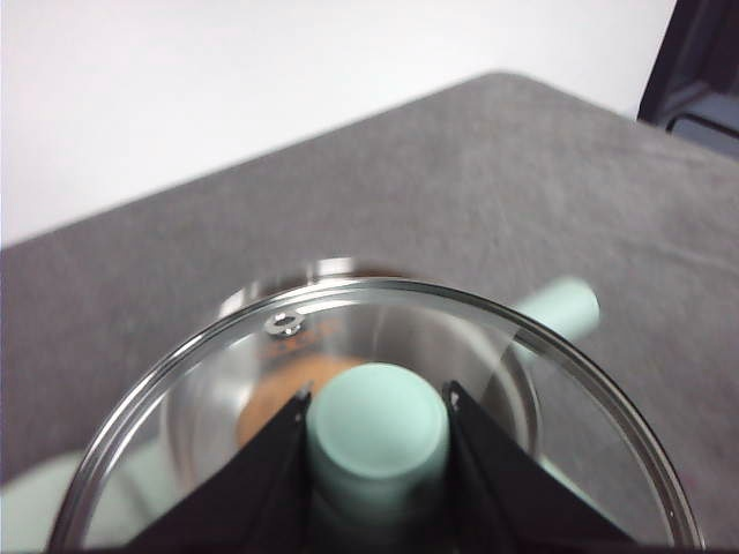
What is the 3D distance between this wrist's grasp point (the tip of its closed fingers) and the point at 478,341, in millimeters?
67

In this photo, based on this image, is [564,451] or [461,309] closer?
[461,309]

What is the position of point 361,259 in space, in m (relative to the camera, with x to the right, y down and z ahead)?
(-0.016, -0.018, 0.503)

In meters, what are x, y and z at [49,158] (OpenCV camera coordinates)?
(-0.300, -0.109, 0.480)

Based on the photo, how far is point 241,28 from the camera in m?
0.535

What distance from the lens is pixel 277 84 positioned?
0.598m

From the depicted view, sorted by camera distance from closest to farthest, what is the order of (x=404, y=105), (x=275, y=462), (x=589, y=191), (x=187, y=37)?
(x=275, y=462), (x=187, y=37), (x=589, y=191), (x=404, y=105)

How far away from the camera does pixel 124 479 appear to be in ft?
0.475

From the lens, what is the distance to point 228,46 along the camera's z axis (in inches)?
21.04

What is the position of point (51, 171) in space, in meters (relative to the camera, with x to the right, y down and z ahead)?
(-0.303, -0.099, 0.488)

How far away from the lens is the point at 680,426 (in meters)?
0.381

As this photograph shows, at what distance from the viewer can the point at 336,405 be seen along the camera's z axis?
0.356ft

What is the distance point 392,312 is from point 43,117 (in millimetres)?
429

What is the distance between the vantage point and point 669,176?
63.6 centimetres

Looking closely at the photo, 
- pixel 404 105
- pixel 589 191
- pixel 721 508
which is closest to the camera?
pixel 721 508

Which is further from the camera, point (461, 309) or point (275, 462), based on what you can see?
point (461, 309)

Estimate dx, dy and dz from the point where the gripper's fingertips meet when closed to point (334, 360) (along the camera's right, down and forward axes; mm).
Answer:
(-16, -1, 58)

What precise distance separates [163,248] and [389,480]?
17.93 inches

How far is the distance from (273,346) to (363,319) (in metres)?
0.033

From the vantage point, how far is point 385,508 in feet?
0.330

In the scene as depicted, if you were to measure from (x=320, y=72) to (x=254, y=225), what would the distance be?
0.223 metres

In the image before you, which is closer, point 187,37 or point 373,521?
point 373,521

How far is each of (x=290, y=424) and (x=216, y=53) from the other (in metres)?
0.520

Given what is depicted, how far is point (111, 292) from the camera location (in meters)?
0.455

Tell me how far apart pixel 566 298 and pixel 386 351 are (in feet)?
0.518

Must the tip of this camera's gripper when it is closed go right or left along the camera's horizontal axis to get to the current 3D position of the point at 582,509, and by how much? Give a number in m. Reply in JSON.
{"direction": "right", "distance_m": 0.027}

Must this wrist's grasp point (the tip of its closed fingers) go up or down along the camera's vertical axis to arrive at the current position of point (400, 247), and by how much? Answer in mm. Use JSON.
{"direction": "up", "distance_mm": 60}
